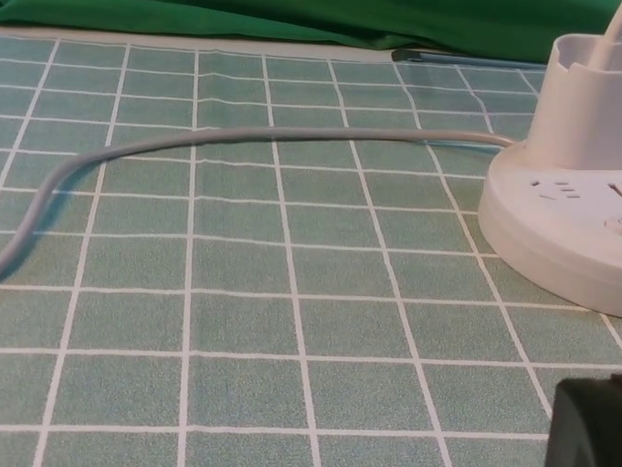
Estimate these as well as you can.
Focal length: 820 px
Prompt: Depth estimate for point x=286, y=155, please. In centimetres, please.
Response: Approx. 47.7 centimetres.

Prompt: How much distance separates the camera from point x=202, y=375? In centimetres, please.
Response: Approx. 32.5 centimetres.

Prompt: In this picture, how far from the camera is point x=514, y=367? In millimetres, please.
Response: Approx. 347 millimetres.

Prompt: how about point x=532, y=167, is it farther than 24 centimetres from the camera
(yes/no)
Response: Yes.

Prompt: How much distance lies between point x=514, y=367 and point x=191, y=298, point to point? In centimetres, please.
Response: Approx. 14.2 centimetres.

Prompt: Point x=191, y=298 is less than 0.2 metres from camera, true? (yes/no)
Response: No.

